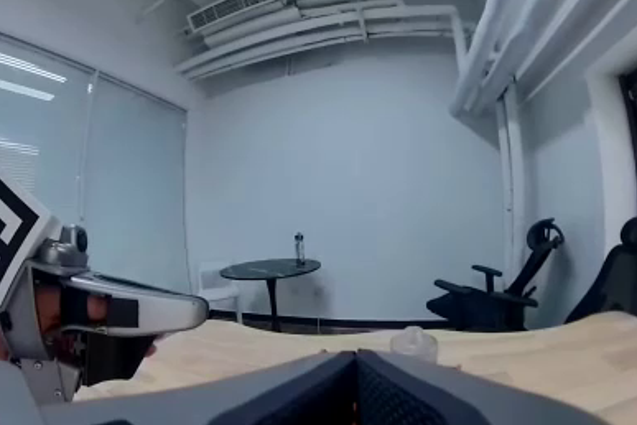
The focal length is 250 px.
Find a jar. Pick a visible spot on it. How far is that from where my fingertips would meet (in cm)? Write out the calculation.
Where the fingertips would meet: at (338, 345), depth ≈ 10.7 cm
Jar: at (415, 343), depth ≈ 31.4 cm
Ahead = object depth - fingertip depth = 31.4 - 10.7 = 20.7 cm
Right of the fingertips ≈ 9.0 cm
Down from the fingertips ≈ 10.3 cm
Total distance = √(ahead² + right² + down²) = √(20.7² + 9.0² + 10.3²) = 24.8 cm
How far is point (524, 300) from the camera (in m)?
1.080
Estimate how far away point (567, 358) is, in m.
0.405
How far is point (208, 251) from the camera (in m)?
2.403
